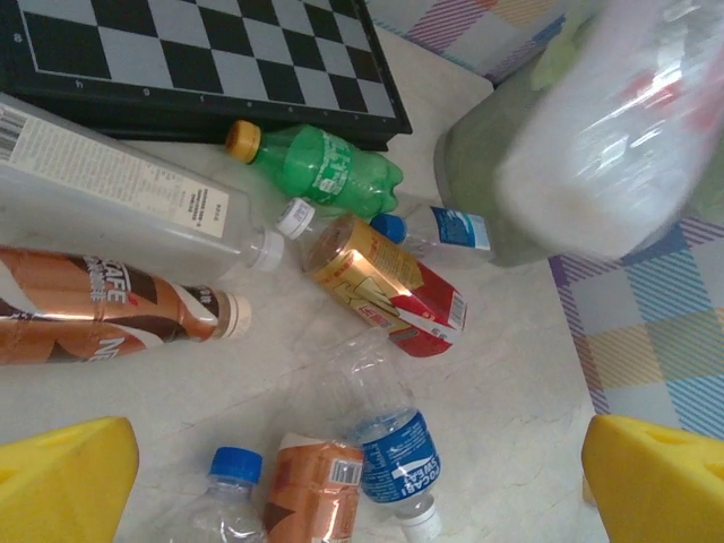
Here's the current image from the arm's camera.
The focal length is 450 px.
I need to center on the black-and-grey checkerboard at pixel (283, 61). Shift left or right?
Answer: left
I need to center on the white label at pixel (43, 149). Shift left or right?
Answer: left
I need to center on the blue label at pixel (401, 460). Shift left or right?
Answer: right
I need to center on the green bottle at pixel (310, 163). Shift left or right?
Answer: left
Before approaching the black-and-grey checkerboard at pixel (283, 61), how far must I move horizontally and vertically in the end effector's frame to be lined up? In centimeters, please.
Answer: left 6.3 centimeters; up 6.9 centimeters
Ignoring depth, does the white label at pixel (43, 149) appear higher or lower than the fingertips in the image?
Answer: higher
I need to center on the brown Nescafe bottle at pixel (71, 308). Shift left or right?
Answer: left
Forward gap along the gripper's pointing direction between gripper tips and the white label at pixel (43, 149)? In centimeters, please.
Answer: 16.5 centimeters
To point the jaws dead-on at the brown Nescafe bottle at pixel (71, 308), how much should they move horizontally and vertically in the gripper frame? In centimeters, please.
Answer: left 13.8 centimeters; down 3.6 centimeters
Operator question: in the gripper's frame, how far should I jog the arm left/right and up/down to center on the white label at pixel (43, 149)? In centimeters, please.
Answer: left 16.2 centimeters; up 3.0 centimeters
